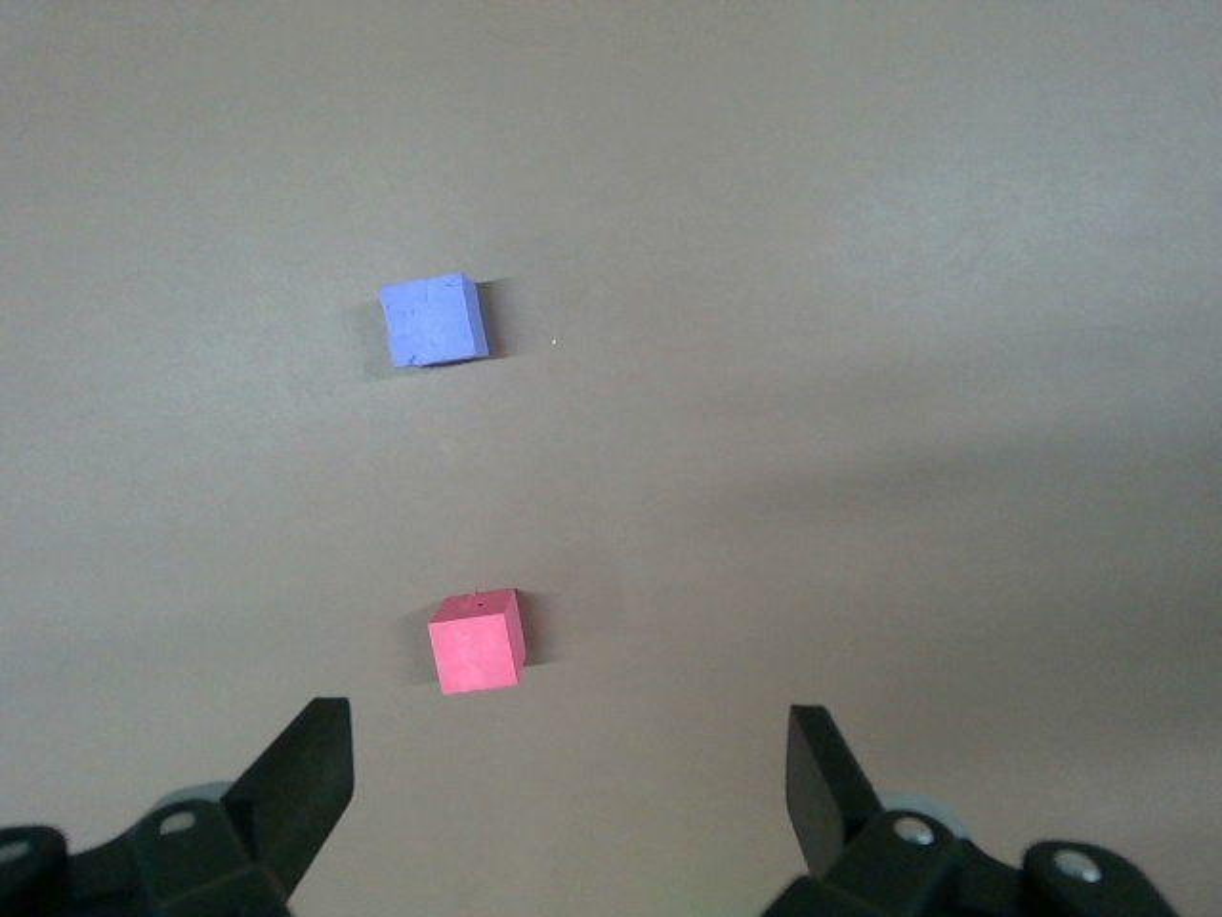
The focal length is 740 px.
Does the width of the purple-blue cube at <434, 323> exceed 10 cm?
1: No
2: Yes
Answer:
1
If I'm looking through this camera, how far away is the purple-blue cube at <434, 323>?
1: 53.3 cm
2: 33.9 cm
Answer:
1
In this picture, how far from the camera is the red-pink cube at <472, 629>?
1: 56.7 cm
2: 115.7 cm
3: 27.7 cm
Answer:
1
